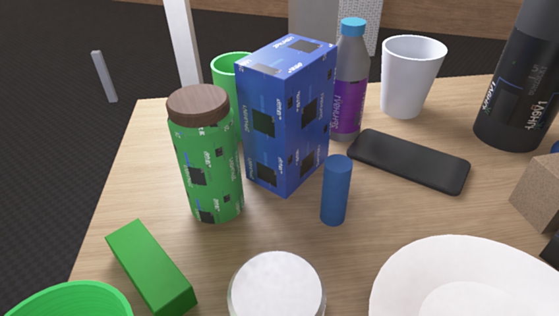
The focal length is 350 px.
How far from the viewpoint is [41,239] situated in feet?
4.619

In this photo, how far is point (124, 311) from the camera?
0.223 meters

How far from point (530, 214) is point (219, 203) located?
1.120 ft

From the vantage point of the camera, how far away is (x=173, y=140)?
33.4 cm

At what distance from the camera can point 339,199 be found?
1.208 ft

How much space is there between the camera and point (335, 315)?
319 millimetres

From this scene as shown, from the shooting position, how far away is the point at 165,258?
332 millimetres

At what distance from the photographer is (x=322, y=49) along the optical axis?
1.236 ft

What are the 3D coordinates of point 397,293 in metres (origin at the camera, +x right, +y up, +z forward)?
(0.107, -0.123, 0.321)

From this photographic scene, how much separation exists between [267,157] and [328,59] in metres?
0.127

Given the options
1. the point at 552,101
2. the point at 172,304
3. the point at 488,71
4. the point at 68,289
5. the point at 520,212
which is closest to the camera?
the point at 68,289

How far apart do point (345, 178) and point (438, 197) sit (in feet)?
0.499

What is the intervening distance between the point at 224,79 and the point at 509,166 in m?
0.392

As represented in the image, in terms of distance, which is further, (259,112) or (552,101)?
(552,101)

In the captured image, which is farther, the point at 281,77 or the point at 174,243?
the point at 174,243

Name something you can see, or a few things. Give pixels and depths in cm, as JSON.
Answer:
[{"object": "phone", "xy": [411, 161], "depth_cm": 46.6}, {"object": "bottle", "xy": [349, 81], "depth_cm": 45.1}, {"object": "box", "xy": [285, 110], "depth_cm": 34.8}, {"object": "block", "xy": [151, 270], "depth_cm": 32.2}]

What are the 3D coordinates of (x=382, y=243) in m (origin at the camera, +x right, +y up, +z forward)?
(0.110, -0.092, 0.377)

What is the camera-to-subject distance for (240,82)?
36.5 centimetres
